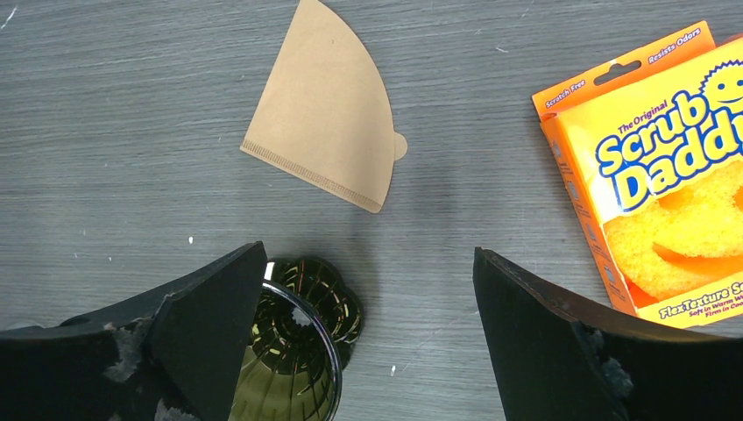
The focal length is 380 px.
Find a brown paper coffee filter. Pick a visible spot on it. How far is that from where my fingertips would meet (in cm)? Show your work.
Where the fingertips would meet: pixel (365, 255), depth: about 14.9 cm
Brown paper coffee filter: pixel (321, 131), depth: about 27.0 cm
Forward = object depth - fingertip depth = 27.0 - 14.9 = 12.1 cm
Right of the fingertips: about -3.4 cm
Down from the fingertips: about -7.5 cm
Straight-line distance = sqrt(forward^2 + right^2 + down^2) = sqrt(12.1^2 + (-3.4)^2 + (-7.5)^2) = 14.6 cm
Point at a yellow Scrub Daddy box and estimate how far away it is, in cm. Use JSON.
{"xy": [643, 131], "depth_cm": 19.5}
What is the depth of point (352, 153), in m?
0.268
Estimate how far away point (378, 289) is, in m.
0.275
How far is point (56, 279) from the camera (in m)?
0.330
